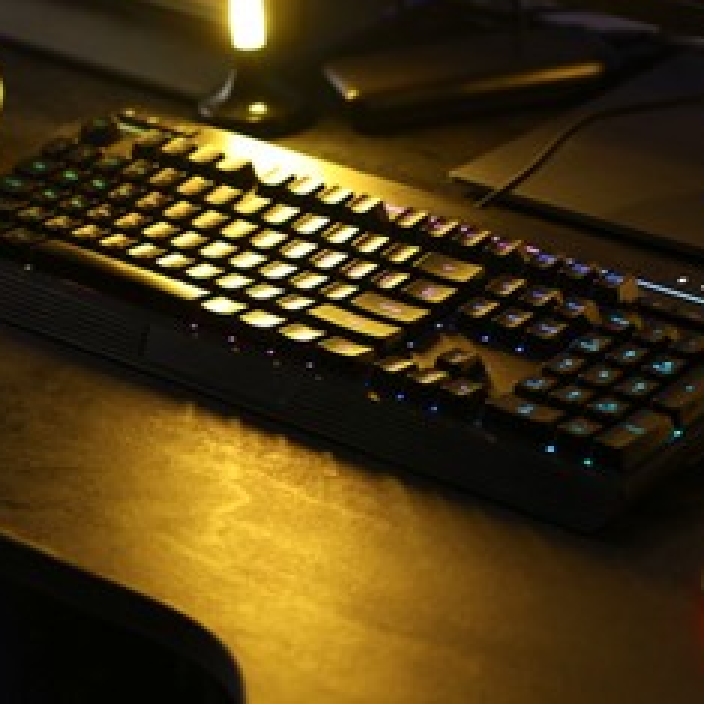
Depth of the cable at (612, 115) from the viewer? -> It's 6.3 ft away.
